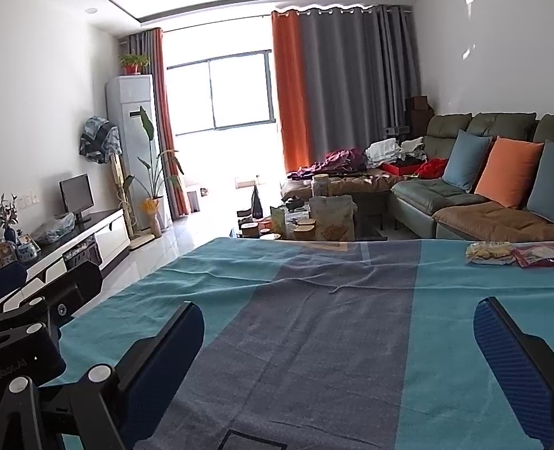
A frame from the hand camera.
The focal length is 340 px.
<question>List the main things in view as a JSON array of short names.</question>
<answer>["striped cloth", "sofa", "cushions", "curtains", "window", "potted plants", "monitor", "low cabinet", "snack packets", "dark bottle"]</answer>
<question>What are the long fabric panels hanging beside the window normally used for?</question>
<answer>They are curtains, used to block light and give privacy.</answer>
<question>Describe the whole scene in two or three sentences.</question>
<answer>This is a bright living room seen across a surface covered with a teal and grey striped cloth. A sofa sits on the right, a low cabinet with a screen stands on the left, and a window lets in strong light at the back. Parts of a dark gripper show at the edges of the view.</answer>
<question>Find which of the red wrapper at (547, 255) and the surface at (172, 112) lies farther from the camera.</question>
<answer>The surface at (172, 112)</answer>
<question>camera to the cloth-covered counter at (335, 325) distance pls
(in feet)</question>
<answer>1.0 ft</answer>
